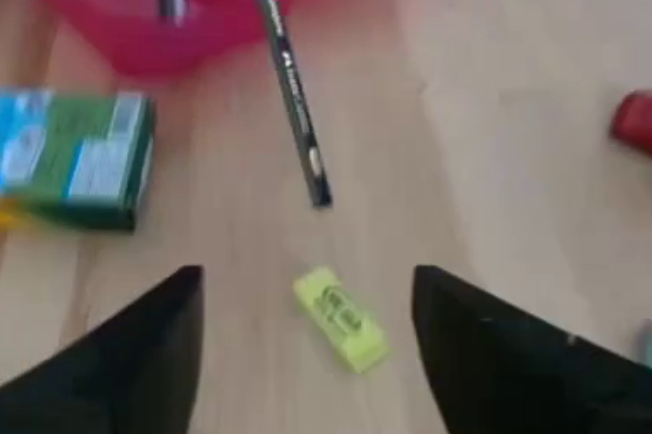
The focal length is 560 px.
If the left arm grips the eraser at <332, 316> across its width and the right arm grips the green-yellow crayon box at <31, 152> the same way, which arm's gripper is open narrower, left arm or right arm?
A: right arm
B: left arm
B
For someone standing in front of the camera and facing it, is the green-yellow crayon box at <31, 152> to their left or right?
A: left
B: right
B
